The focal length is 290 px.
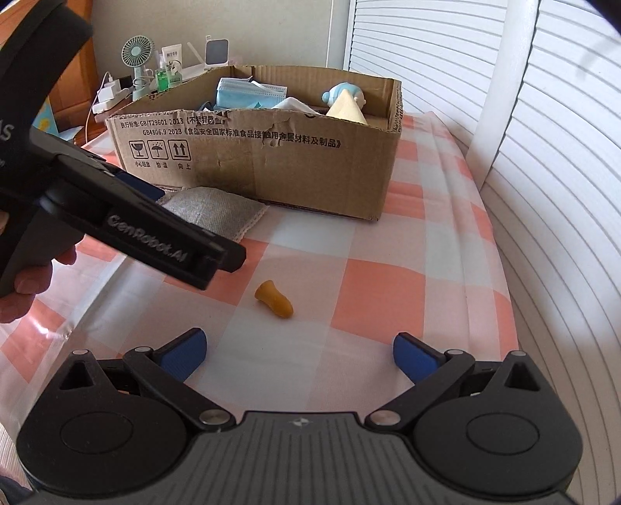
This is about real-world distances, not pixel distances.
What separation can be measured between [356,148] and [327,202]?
0.164 feet

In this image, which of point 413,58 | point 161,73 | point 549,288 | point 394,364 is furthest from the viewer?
point 161,73

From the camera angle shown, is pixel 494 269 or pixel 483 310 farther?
pixel 494 269

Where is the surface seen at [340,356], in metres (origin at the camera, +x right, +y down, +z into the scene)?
(0.021, 0.047, 0.145)

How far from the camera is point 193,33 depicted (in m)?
0.698

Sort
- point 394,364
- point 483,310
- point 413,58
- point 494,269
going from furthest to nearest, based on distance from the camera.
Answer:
1. point 413,58
2. point 494,269
3. point 483,310
4. point 394,364

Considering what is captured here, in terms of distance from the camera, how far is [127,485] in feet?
0.104

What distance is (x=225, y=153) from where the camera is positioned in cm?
20.1

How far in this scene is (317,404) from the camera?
0.128m

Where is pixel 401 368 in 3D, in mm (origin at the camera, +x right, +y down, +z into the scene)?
(50, 51, 133)

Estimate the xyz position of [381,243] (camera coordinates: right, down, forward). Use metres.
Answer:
(0.058, -0.016, 0.202)

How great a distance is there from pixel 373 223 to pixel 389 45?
24.68 inches

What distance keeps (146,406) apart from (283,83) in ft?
1.426

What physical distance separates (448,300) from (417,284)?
0.078ft

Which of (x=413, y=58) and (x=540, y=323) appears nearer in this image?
(x=540, y=323)

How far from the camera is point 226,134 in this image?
18.9 cm

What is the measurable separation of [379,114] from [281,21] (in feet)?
2.421

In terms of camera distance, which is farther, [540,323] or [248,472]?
[540,323]

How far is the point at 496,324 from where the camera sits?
15.7 cm

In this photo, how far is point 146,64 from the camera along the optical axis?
26.89 inches

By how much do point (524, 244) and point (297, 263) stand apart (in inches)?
10.72

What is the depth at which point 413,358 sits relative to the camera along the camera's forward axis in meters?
0.110

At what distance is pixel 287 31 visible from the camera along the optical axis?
755 millimetres
